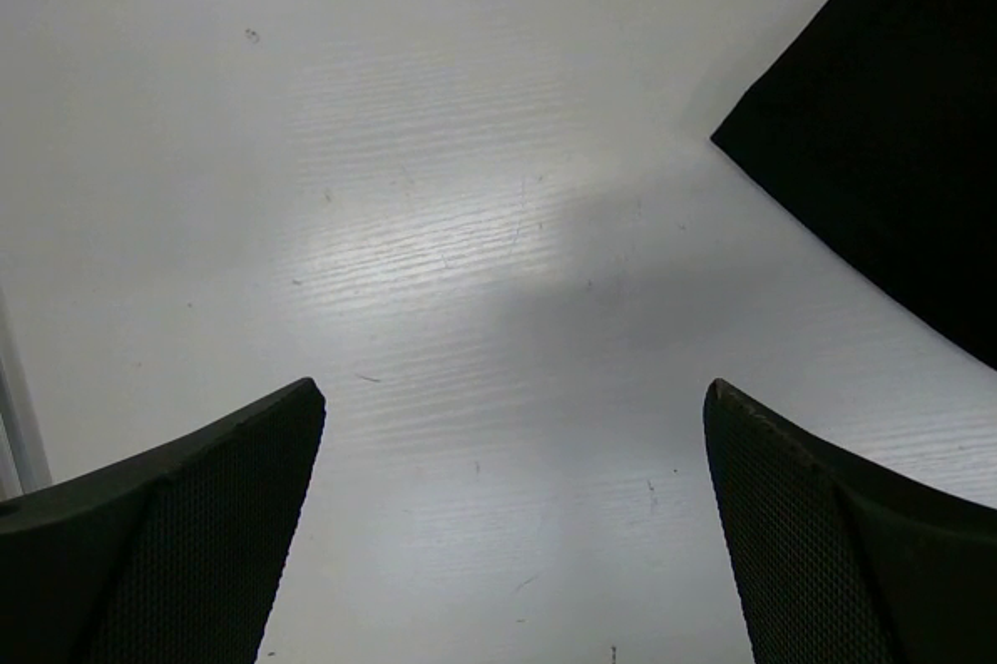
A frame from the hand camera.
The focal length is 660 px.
What's the lateral misalignment of the garment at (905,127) relative to the jaws? Measure in mm. A rough figure will do.
Right by 166mm
Tell me whether the jaws would still fall short of the garment once pushed 200mm along their axis.
No
